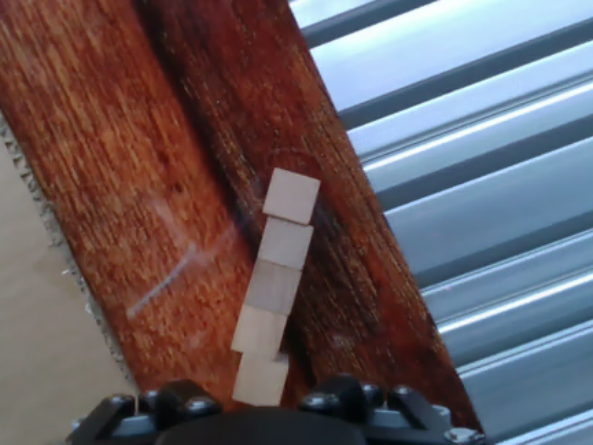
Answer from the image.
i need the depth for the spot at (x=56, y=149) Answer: Around 27.0 centimeters.
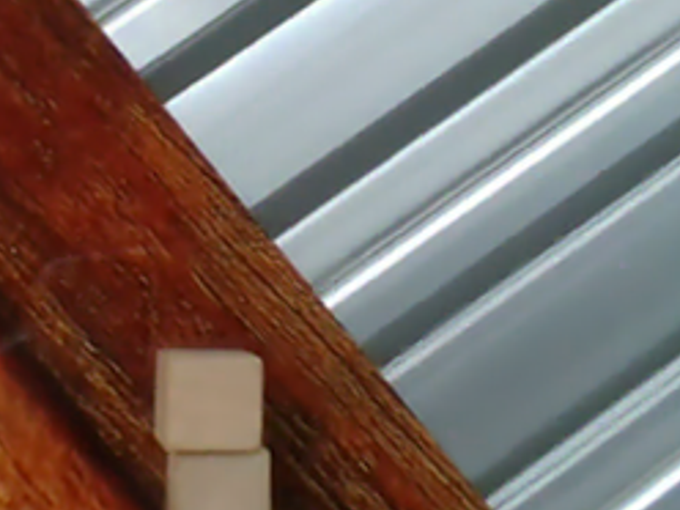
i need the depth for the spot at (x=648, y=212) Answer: Around 30.3 centimeters.
